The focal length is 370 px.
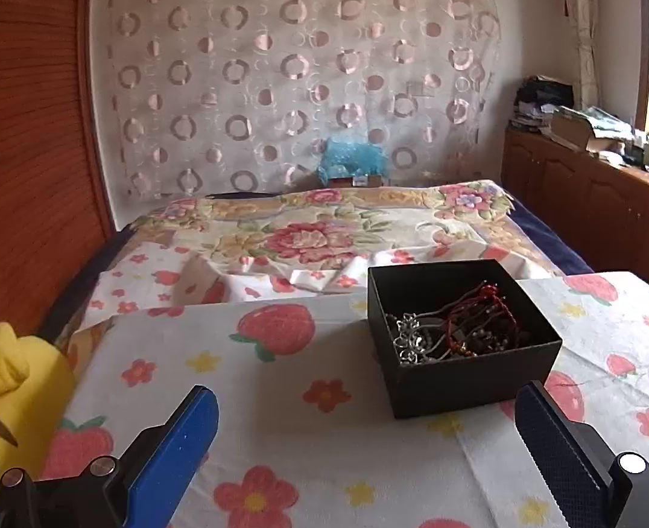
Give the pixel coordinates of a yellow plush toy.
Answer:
(0, 416)

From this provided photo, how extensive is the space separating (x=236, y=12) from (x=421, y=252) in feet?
5.387

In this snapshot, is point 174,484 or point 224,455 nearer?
point 174,484

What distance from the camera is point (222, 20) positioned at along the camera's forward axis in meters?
1.641

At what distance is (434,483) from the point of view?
0.200 m

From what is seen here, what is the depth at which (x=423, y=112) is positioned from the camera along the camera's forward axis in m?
1.961

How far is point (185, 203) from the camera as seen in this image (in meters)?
1.368

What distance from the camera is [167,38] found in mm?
1642

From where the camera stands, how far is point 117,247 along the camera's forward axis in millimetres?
1060

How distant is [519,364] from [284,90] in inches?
77.56

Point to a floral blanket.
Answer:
(308, 229)

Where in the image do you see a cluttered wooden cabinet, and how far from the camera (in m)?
(640, 210), 1.072 m

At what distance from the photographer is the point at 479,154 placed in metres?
2.086

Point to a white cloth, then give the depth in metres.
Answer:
(338, 476), 0.212 metres

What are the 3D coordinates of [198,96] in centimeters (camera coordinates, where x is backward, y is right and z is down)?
(-183.1, -71.8, -92.2)

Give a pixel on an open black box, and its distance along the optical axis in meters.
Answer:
(471, 379), 0.231 meters

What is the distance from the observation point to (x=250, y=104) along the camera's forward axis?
1.887 meters

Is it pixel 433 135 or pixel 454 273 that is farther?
pixel 433 135

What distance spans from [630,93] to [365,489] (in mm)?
2213

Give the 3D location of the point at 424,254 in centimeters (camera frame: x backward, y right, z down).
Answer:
(-101.0, 27.9, -2.6)

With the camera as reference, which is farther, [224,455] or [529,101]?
[529,101]

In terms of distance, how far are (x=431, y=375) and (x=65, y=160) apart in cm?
115.6
